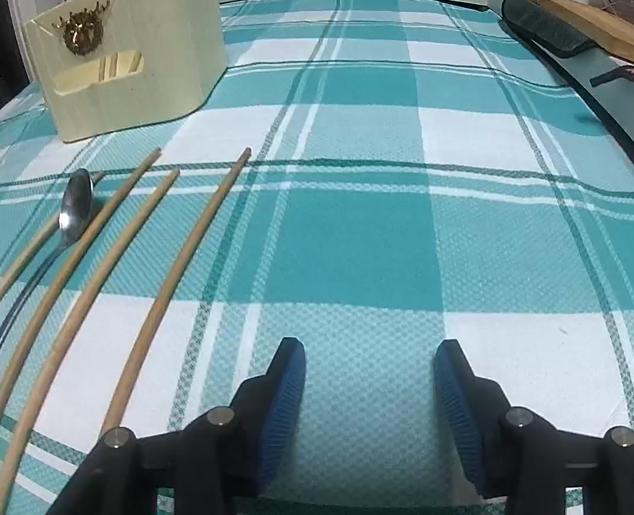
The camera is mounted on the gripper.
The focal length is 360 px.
**How far off is the spot at (x=418, y=465) from the spot at (x=508, y=81)? Measure in cm. Roughly is fine. Reply in plain English.**
Straight-line distance, the spot at (x=508, y=81) to the spot at (x=418, y=465): 32 centimetres.

**How far off is the spot at (x=417, y=294) from the spot at (x=134, y=259)? Measure in cm. Roughly is fine. Reply in plain English.**
Straight-line distance, the spot at (x=134, y=259) to the spot at (x=417, y=294): 14 centimetres.

**How far off is the spot at (x=352, y=379) from the spot at (x=498, y=307)? Measure in cm. Roughly is fine. Reply in plain English.**
Straight-line distance, the spot at (x=498, y=307) to the spot at (x=352, y=379): 7 centimetres.

**Depth ordering question: the spot at (x=508, y=81) in front of the spot at (x=198, y=288) relative to the camera? (Y/N)**
N

